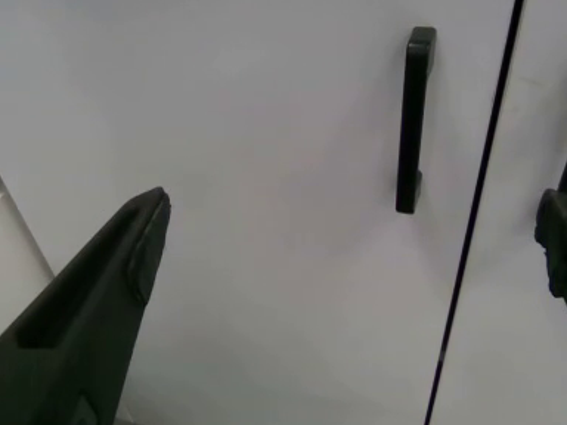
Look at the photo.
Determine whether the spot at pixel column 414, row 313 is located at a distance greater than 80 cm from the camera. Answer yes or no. No.
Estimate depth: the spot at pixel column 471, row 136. 25.0 cm.
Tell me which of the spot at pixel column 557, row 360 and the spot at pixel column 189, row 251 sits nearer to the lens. The spot at pixel column 557, row 360.
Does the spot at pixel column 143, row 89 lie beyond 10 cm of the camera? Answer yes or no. Yes.
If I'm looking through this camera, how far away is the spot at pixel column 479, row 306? 32.6 cm.
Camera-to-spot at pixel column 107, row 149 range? 35.8 cm.
